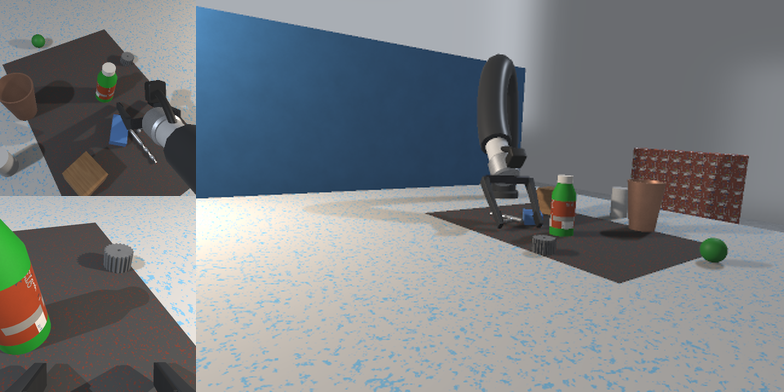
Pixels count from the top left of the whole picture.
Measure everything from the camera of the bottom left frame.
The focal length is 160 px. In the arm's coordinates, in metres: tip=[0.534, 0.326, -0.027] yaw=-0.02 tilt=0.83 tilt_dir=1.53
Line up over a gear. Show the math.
Gear: at (118, 258)
Spot straight below the gripper: (100, 378)
Offset right in the image ≈ 0.021 m
Offset up in the image ≈ 0.130 m
Image right, in the arm's axes = (cos(yaw), sin(yaw)) = (cos(-0.02), sin(-0.02)) = (1.000, -0.020)
Image up, in the arm's axes = (-sin(yaw), cos(yaw)) = (0.020, 1.000)
Move = offset right × image right + offset up × image up = 0.021 × (1.000, -0.020) + 0.130 × (0.020, 1.000) = (0.024, 0.130) m
New position = tip + move = (0.534, 0.326) + (0.024, 0.130) = (0.558, 0.456) m
Distance to move = √(0.024² + 0.130²) = 0.132 m
Lined up to begin with (within 0.02 m)? 0.132 ≥ 0.02, so no
